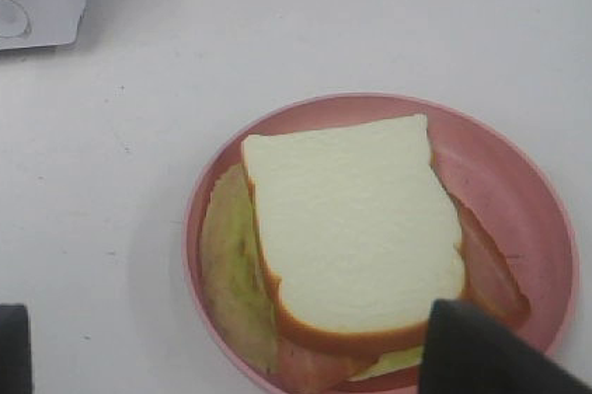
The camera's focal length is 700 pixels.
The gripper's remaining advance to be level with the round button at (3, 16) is 16.2 in.
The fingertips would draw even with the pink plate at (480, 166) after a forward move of 11.7 in.
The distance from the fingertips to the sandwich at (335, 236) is 9.6 in.
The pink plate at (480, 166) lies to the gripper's right.
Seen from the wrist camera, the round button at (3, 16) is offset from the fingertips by 5.9 in left.
